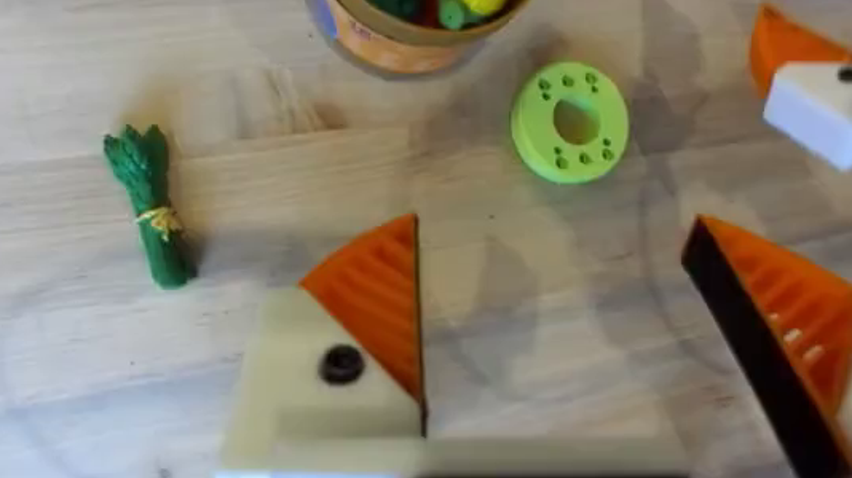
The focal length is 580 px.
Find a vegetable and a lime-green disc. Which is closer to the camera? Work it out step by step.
Vegetable: at (149, 225), depth: about 35.1 cm
Lime-green disc: at (570, 121), depth: about 44.0 cm
Compare the depths: 35.1 < 44.0
Answer: vegetable
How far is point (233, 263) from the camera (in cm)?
38.0
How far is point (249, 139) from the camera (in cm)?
39.6
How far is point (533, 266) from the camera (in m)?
0.43
